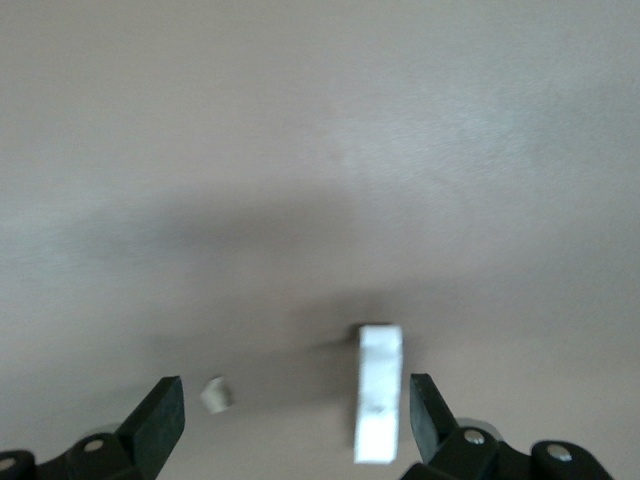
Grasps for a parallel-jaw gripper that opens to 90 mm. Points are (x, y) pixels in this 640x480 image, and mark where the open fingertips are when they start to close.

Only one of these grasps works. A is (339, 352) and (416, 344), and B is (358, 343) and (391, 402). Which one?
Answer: A

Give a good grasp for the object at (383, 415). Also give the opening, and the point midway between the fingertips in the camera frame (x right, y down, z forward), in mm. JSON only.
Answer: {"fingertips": [[336, 384], [413, 387]], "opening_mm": 41, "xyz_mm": [28, 76, 204]}

